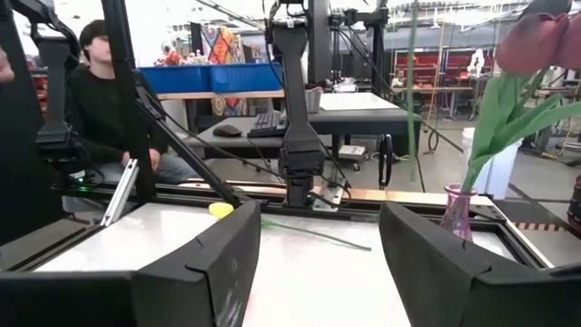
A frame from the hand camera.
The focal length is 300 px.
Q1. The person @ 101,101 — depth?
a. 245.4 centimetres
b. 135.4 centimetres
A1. b

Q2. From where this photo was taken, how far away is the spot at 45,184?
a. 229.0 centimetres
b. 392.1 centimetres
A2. a

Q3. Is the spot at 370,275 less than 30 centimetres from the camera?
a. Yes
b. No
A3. b

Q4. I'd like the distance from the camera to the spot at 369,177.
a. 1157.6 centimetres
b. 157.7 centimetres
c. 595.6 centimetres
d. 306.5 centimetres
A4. d

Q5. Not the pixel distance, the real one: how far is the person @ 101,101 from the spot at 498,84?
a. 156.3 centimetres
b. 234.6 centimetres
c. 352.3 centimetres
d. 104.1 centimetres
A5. a

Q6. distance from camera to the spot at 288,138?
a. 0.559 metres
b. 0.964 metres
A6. a

